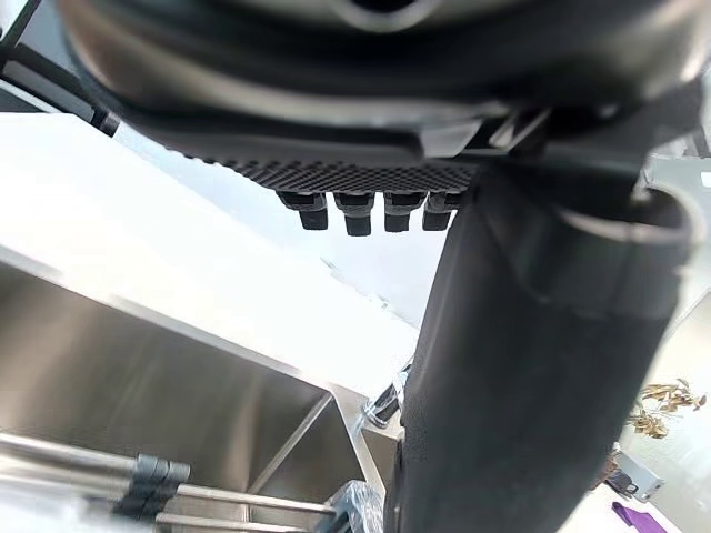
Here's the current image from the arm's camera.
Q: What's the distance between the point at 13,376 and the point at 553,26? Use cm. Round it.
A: 44
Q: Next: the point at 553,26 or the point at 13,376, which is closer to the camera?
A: point at 553,26
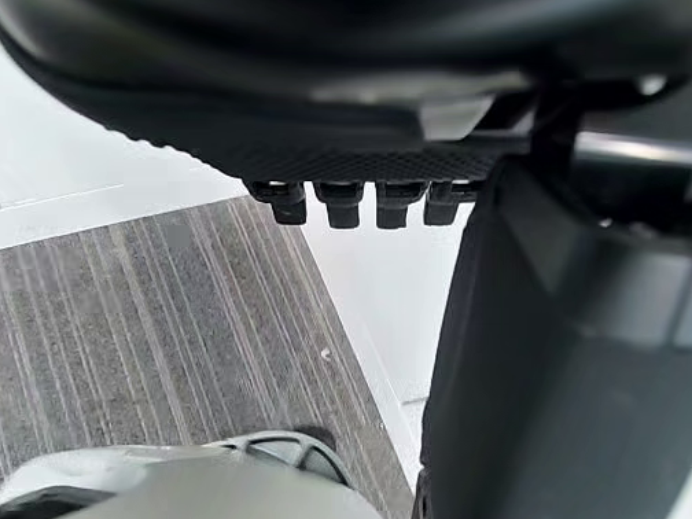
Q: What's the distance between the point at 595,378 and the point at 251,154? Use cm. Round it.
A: 6
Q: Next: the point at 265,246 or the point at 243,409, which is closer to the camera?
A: point at 243,409
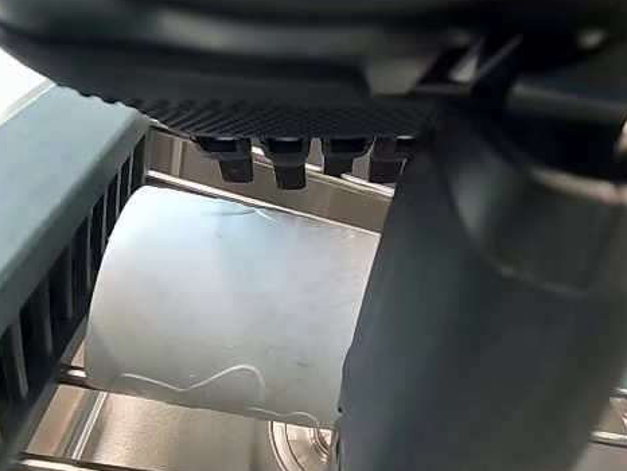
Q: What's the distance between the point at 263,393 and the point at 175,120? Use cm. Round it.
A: 8
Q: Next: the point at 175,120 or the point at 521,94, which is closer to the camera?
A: point at 521,94
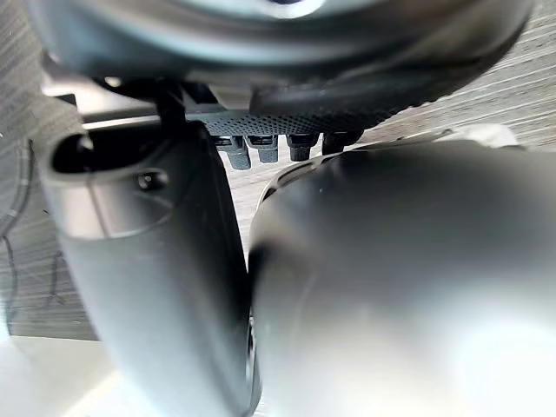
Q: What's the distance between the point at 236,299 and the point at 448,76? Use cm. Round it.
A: 7
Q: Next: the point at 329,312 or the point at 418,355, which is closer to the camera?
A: point at 418,355
